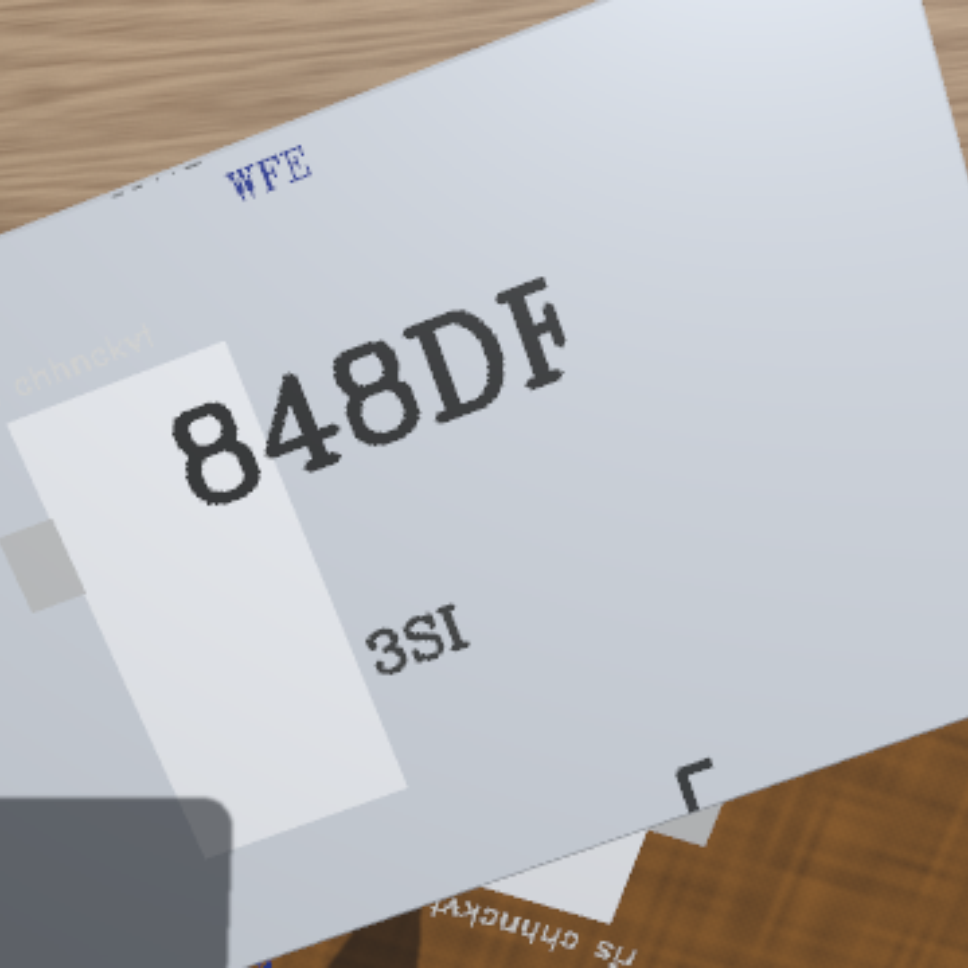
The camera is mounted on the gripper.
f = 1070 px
### Is the box at (372, 498) positioned less than 3 centimeters from the arm's fingertips? Write 1 for yes and 0 for no.
0

### Is the point at (82, 423) positioned less than 4 centimeters from the arm's fingertips? Write 1 for yes and 0 for no.
0

### Is the point at (17, 297) positioned less than 5 centimeters from the arm's fingertips? Write 1 for yes and 0 for no.
0

